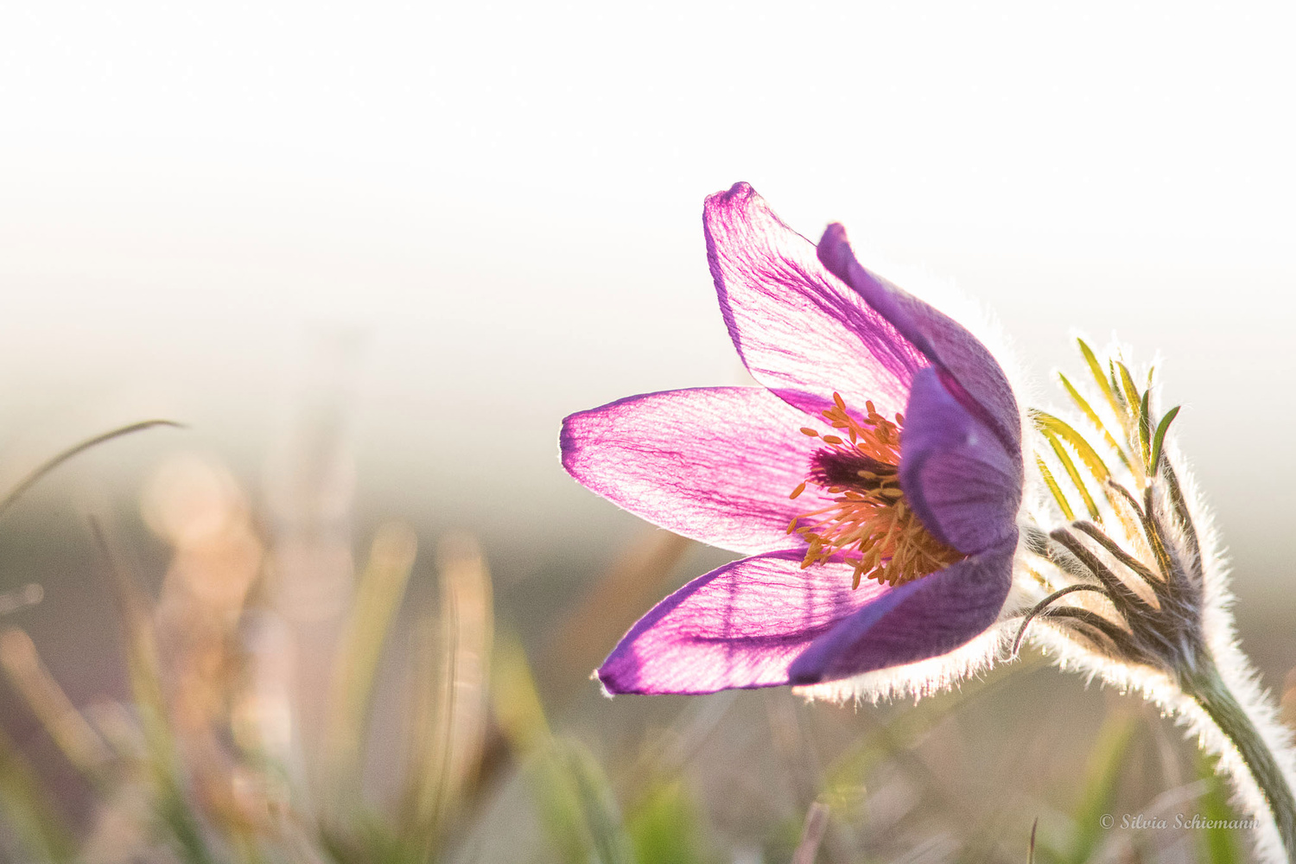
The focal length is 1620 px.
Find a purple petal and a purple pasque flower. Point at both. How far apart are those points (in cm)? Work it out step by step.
Purple petal: pixel (736, 627), depth: about 14.5 cm
Purple pasque flower: pixel (814, 474), depth: about 15.4 cm
Gap in the image plane: about 1.6 cm
Depth gap = 15.4 - 14.5 = 0.9 cm
Distance = sqrt(gap in the image plane^2 + depth gap^2) = sqrt(1.6^2 + 0.9^2) = 1.8 cm
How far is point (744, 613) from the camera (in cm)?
14.6
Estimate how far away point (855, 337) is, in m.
0.147
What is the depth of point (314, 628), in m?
0.197
